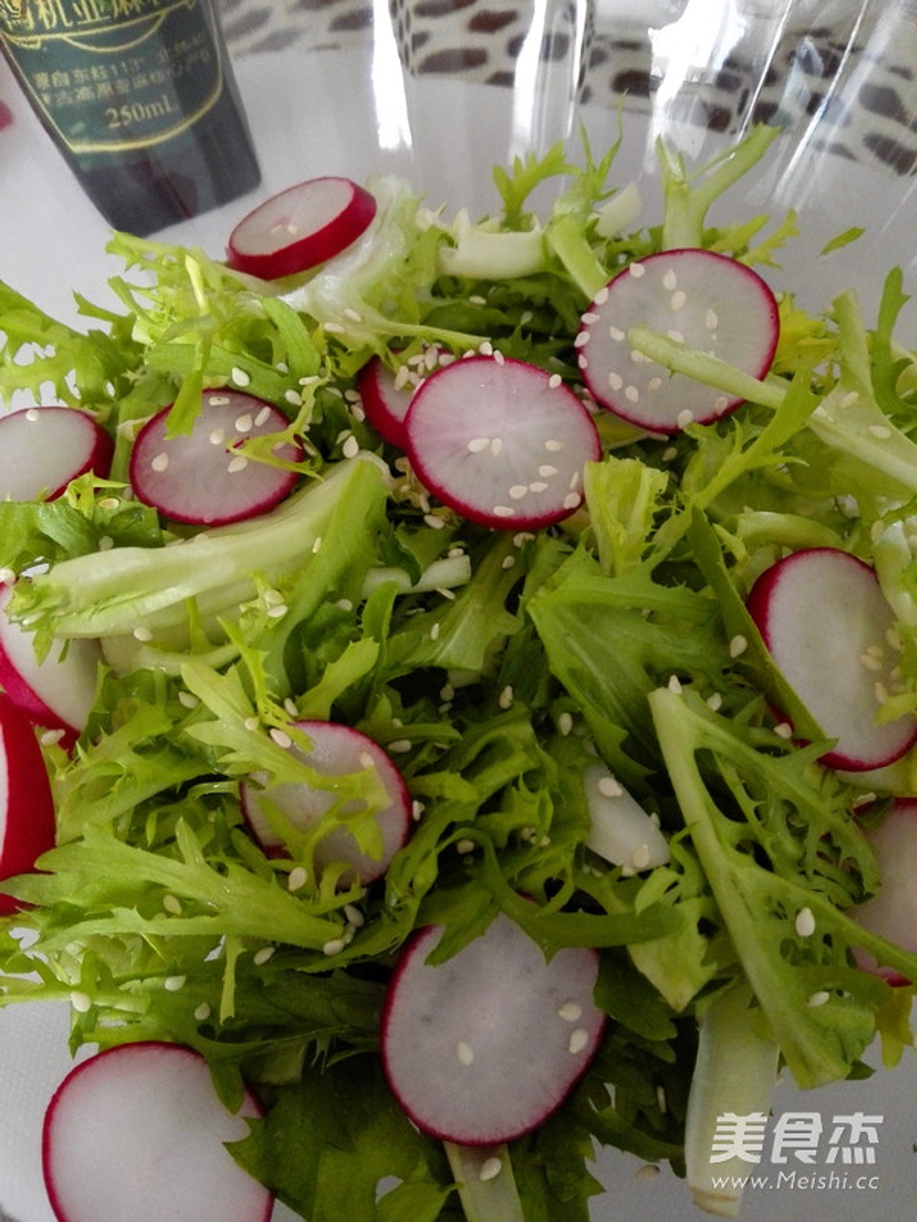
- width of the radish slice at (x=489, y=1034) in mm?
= 27
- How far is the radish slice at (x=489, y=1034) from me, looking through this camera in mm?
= 142
